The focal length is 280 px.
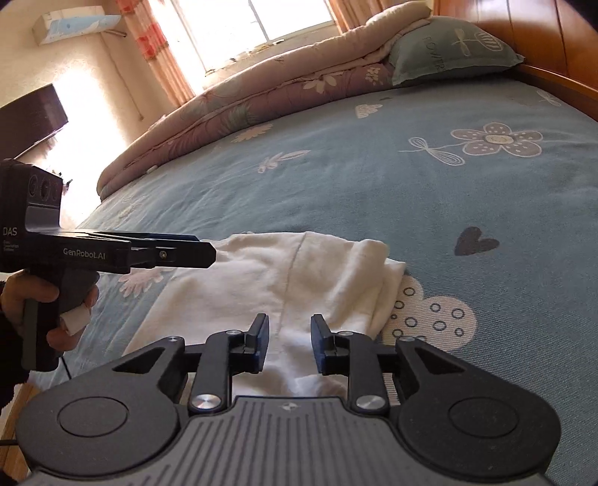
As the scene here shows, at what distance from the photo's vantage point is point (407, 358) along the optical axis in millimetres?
74

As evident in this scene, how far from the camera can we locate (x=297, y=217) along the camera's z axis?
0.338m

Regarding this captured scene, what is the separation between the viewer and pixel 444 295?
181mm

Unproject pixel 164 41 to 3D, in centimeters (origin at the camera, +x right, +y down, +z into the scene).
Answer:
(-118.4, -204.3, 185.4)

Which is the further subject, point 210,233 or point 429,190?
point 210,233

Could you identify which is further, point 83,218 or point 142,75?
point 142,75

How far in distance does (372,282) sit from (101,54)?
10.315ft

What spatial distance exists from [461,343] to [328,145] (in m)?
0.432

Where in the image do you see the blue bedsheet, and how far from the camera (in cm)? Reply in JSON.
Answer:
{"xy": [374, 194], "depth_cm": 31.0}

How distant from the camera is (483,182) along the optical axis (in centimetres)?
24.8

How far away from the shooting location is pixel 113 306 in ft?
1.182

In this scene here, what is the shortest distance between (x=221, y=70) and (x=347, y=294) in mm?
2809

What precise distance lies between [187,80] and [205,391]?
287.2 cm

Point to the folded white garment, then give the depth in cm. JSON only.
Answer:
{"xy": [299, 269], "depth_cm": 22.1}

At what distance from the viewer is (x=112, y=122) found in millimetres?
1950

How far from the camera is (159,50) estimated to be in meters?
1.925

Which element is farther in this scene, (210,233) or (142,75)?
(142,75)

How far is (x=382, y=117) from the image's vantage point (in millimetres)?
522

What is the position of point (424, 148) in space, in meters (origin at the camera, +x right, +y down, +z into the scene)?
(0.202, -0.161, 0.357)
